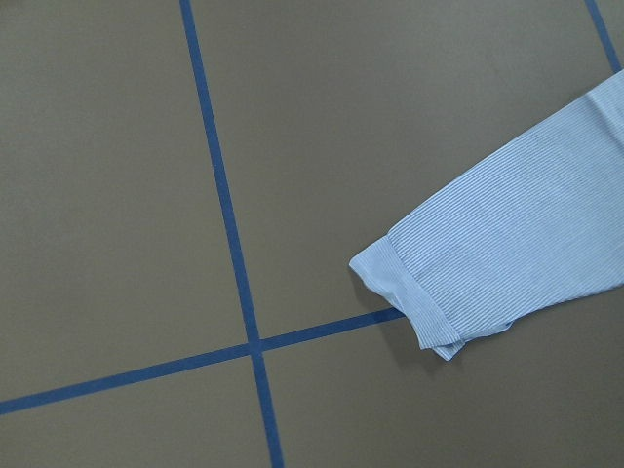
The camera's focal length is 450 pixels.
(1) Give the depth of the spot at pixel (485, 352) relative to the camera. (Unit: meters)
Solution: 0.391
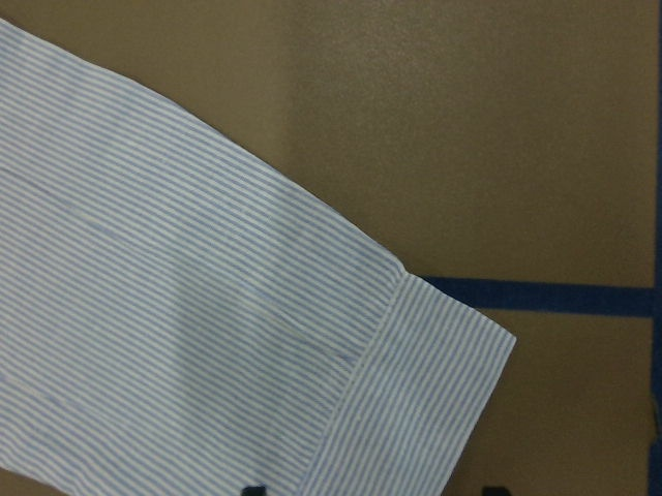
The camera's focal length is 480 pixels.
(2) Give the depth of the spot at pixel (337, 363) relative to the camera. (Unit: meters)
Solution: 0.168
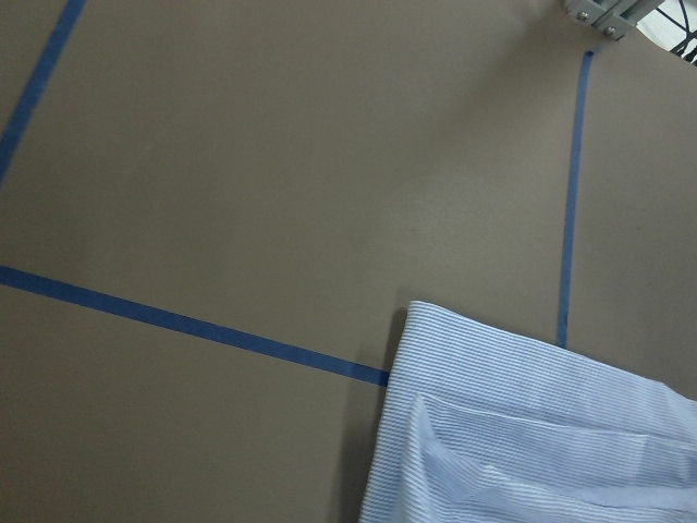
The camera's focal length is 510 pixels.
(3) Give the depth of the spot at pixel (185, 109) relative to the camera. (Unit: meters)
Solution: 0.336
